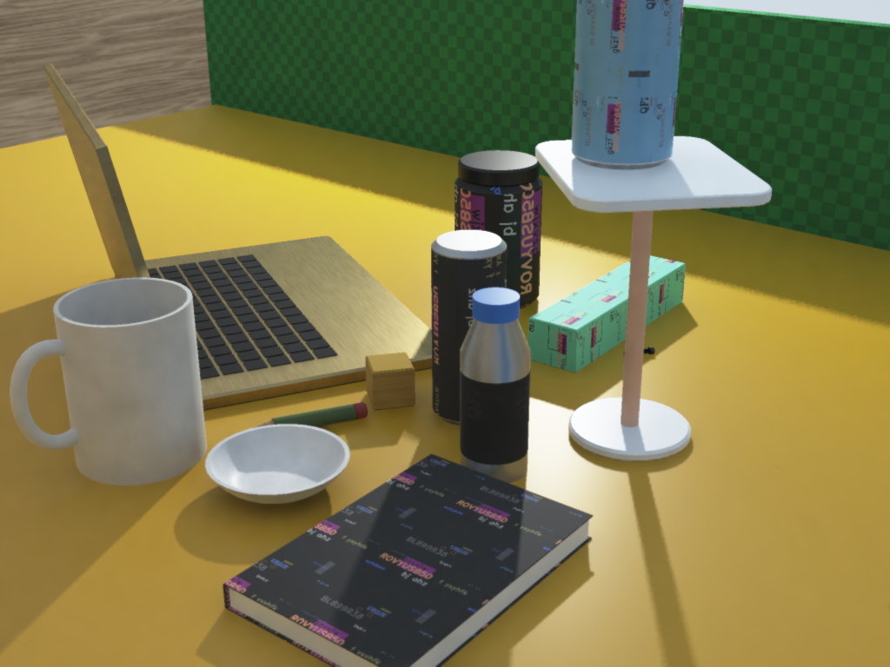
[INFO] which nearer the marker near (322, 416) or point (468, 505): point (468, 505)
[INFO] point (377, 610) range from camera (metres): 0.614
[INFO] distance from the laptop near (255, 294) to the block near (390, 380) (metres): 0.242
